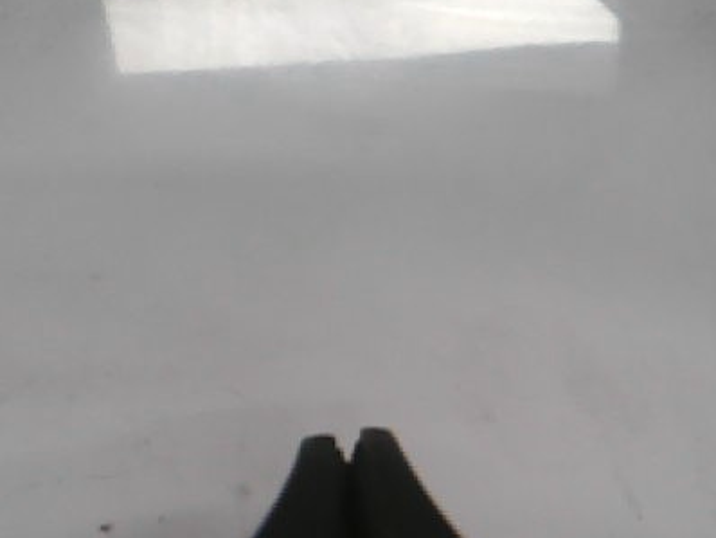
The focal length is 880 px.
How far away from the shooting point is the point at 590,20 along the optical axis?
0.573 ft

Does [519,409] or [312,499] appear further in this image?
[519,409]

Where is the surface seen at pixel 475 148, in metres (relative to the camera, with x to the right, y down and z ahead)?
(0.023, -0.023, 0.170)

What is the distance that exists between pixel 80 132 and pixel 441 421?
8.8cm

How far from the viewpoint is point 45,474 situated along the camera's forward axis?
0.521ft

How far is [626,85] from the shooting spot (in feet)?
0.565

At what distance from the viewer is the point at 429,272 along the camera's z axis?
0.547 feet

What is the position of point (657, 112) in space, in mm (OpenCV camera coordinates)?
(58, -30, 171)

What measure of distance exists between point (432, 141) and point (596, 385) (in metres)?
0.055

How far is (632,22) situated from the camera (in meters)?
0.174

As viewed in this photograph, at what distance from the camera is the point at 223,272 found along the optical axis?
166mm

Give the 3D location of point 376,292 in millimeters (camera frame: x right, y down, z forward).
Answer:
(4, 4, 166)

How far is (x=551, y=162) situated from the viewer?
0.170 meters

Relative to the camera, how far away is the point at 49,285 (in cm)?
16.5

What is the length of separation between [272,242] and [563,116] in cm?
6.2

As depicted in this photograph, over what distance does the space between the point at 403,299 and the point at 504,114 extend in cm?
4.1

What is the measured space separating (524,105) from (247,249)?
0.061 metres

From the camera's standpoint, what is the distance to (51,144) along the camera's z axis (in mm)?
169

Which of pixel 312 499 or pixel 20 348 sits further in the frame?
pixel 20 348

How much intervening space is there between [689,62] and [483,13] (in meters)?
0.041
